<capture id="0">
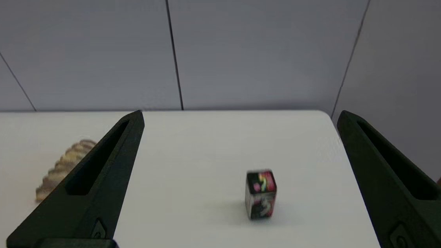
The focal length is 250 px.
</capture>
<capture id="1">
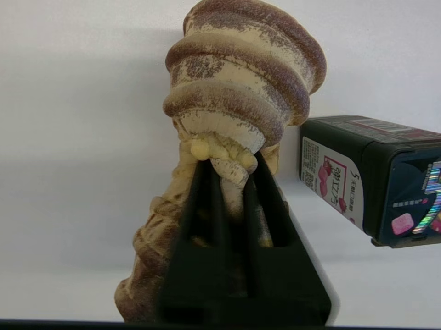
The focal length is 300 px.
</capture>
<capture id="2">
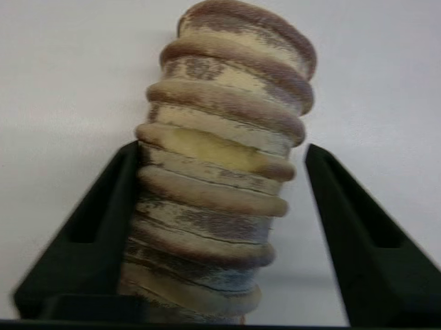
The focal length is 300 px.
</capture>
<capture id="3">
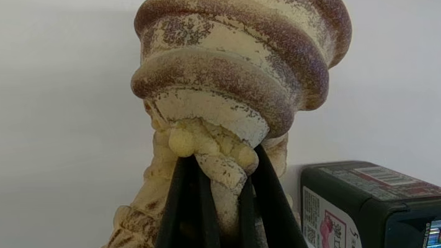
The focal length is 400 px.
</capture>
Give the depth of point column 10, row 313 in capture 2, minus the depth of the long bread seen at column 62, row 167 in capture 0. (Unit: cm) -30.1
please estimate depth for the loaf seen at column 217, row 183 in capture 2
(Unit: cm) 10.5
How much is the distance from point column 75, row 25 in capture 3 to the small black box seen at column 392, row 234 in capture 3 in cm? 19.1
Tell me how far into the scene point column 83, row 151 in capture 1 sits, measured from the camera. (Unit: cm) 20.4
